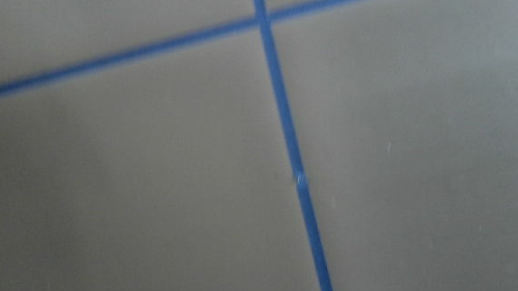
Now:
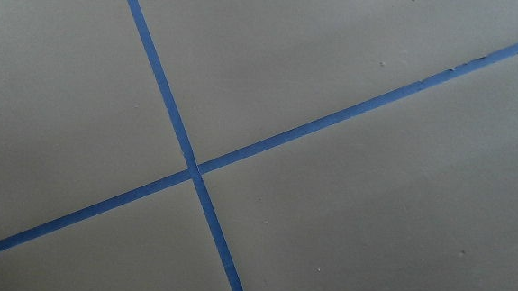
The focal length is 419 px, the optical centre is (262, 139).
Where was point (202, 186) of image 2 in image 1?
[269, 39]
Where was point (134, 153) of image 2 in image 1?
out of view
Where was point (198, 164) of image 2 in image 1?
[268, 13]
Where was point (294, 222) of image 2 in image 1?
[368, 91]
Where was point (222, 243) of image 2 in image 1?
[285, 105]
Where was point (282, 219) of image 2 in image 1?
[355, 86]
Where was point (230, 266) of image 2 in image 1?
[290, 130]
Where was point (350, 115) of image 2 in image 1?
out of view
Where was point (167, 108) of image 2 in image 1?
out of view
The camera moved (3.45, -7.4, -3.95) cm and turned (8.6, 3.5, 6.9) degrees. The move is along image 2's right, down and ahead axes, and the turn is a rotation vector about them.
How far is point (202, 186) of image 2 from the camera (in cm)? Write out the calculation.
In image 1: (269, 39)
Lens distortion: small
With the camera's turn undone = (269, 39) rotated by (-8.6, -3.5, -6.9) degrees = (235, 105)
Disparity in y = 105 − 186 = -81 px
Pixels from centre = 105 − 139 = -34 px
Depth = (focal length × move down − pixels from centre × move ahead) / disparity = (419 × (-7.4) − (-34) × (-3.95)) / (-81) = (-3100.6 − 134.3) / (-81) = -3234.9 / (-81) = 39.9 cm
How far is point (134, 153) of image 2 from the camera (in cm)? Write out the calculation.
In image 1: out of view, so can't triangulate
Depth ≈ 40.1 cm
